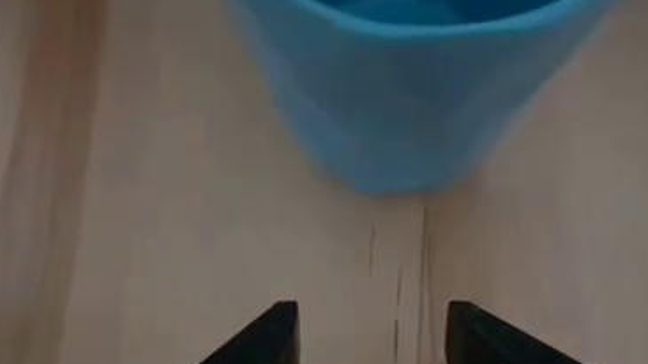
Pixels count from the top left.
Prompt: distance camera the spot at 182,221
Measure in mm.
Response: Roughly 184 mm.

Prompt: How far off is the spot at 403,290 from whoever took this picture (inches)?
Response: Roughly 6.8 in.

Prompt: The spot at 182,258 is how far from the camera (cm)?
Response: Roughly 18.0 cm.

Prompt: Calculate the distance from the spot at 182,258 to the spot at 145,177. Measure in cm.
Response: Roughly 3.1 cm.

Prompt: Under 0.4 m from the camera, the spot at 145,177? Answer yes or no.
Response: Yes.

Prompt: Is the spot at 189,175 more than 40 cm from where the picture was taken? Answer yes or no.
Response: No.

